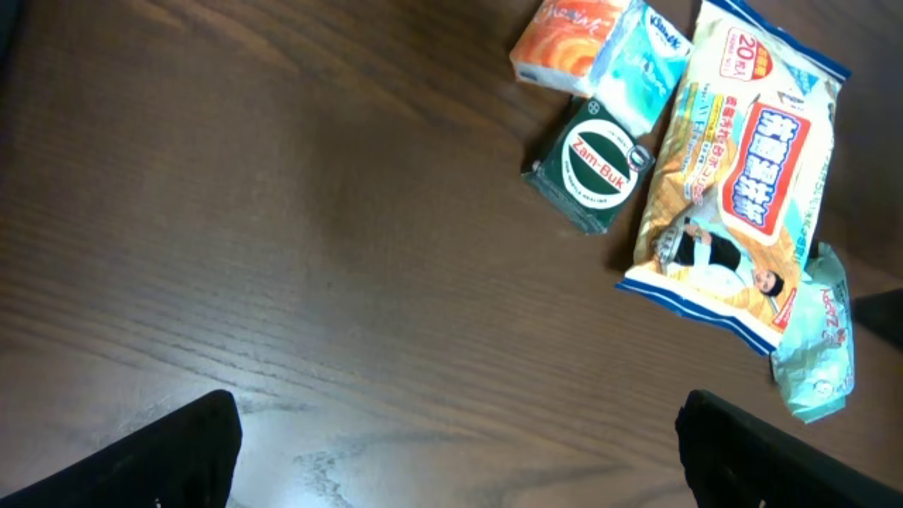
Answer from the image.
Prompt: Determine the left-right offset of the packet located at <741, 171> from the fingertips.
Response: Approximately 7.5 in right.

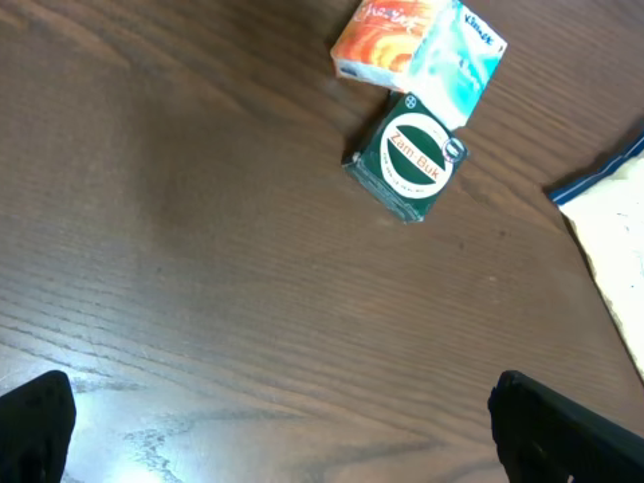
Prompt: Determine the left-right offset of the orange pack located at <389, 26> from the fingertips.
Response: Approximately 2.7 in right.

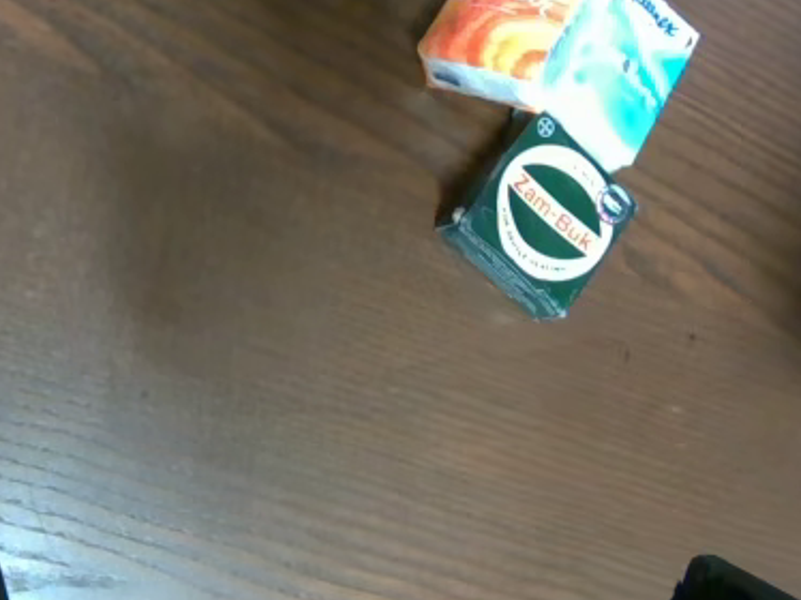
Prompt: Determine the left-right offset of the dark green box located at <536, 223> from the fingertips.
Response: Approximately 3.3 in right.

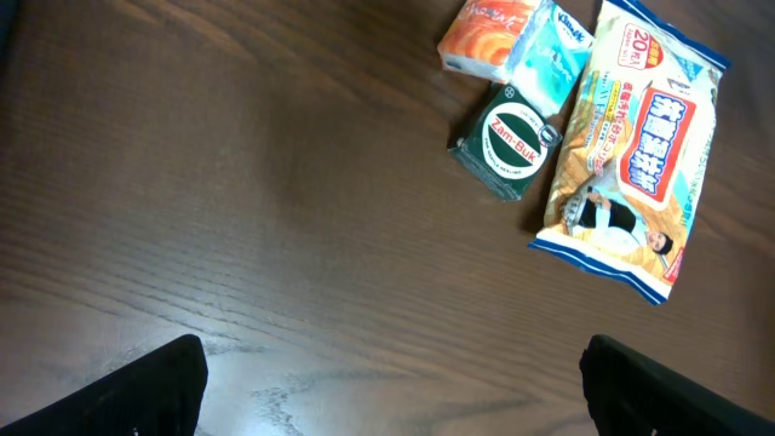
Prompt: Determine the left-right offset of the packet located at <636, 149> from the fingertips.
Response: Approximately 7.5 in right.

